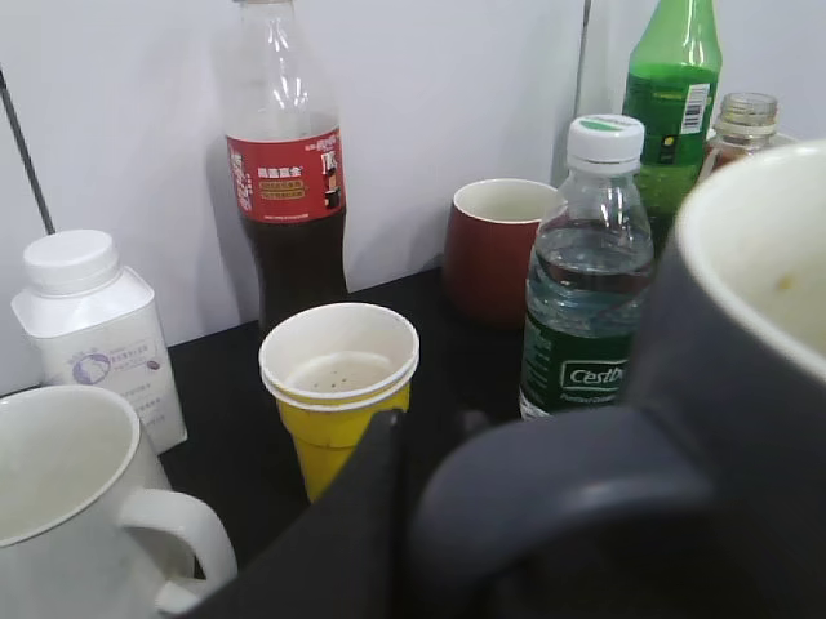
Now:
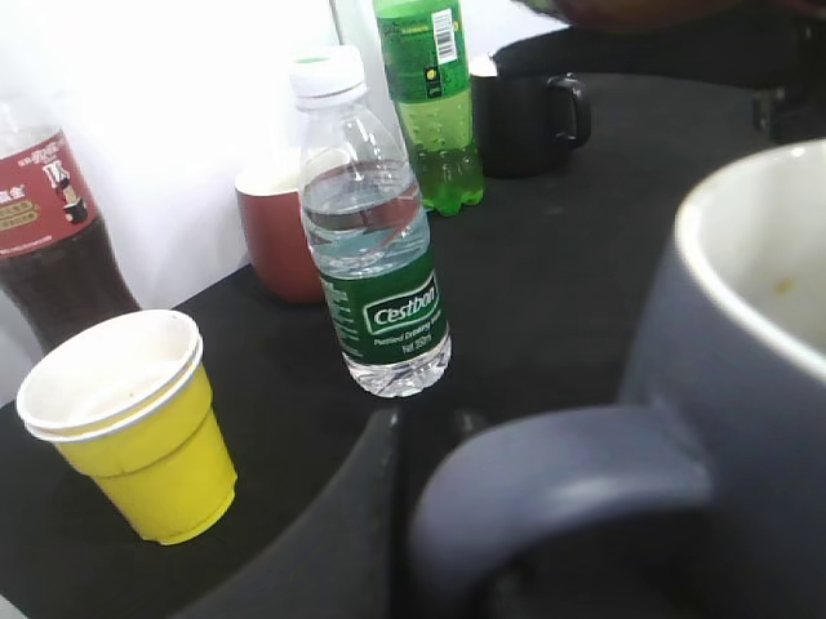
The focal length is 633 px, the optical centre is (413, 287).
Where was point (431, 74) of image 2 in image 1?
[669, 141]
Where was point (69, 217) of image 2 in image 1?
[326, 201]
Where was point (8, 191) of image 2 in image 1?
[289, 169]
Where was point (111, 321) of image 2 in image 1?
[341, 305]
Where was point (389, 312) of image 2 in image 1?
[586, 374]
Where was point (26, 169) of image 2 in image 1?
[309, 154]
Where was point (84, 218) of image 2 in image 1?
[336, 205]
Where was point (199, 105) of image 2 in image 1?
[439, 117]
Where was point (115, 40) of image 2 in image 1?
[391, 46]
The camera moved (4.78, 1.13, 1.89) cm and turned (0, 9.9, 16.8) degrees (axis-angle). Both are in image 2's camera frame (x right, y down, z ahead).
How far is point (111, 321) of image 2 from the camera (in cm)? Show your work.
Same point in image 1: (341, 305)
Lens distortion: small
Without the rotation = (341, 305) rotated by (0, -9.9, -16.8) degrees = (237, 343)
Disparity in x = 237 - 111 = 126 px
Pixels from centre = 237 - 413 = -176 px
Depth = (focal length * move right - pixels from centre * move ahead) / disparity = (633 * 4.78 - (-176) * 1.89) / 126 = (3025.74 - (-332.64)) / 126 = 3358.38 / 126 = 26.7 cm
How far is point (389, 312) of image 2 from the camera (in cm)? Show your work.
Same point in image 1: (586, 374)
Lens distortion: small
Without the rotation = (586, 374) rotated by (0, -9.9, -16.8) degrees = (491, 335)
Disparity in x = 491 - 389 = 102 px
Pixels from centre = 491 - 413 = 78 px
Depth = (focal length * move right - pixels from centre * move ahead) / disparity = (633 * 4.78 - 78 * 1.89) / 102 = (3025.74 - 147.42) / 102 = 2878.32 / 102 = 28.2 cm
